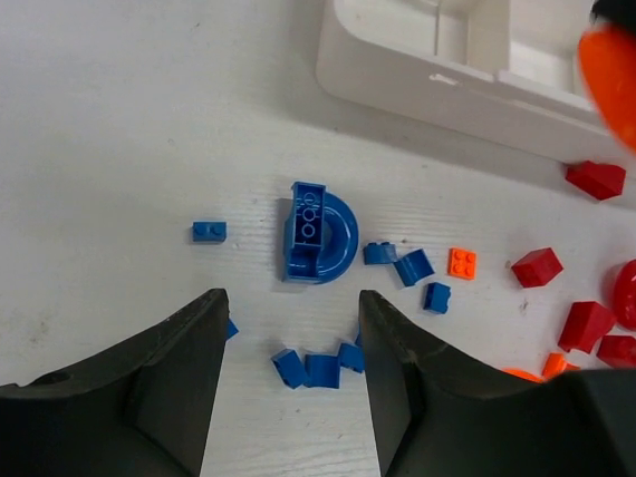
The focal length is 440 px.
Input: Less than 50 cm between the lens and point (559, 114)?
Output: Yes
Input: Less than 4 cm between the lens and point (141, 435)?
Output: No
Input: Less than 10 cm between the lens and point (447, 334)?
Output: No
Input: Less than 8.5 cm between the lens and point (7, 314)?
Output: No
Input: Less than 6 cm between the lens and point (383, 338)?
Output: No
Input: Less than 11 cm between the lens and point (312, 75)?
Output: No
